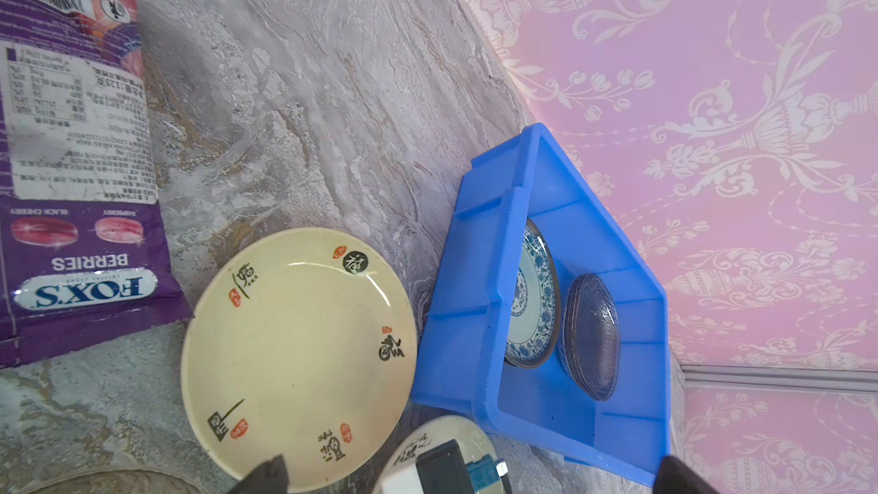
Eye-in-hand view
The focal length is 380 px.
**To move the cream floral plate at pixel 300,348 toward the middle of the image, do I slide it right or left?
[A] right
[B] left**
[A] right

**If the camera turned away from the purple snack bag at pixel 52,259 by mistake, from which edge of the view would the purple snack bag at pixel 52,259 leave, left or right?
[A] left
[B] right**
[A] left

**If the robot grabbed at the view's centre and missed the cream floral plate at pixel 300,348, which way should the next attempt move, left or right?
[A] left
[B] right**
[A] left

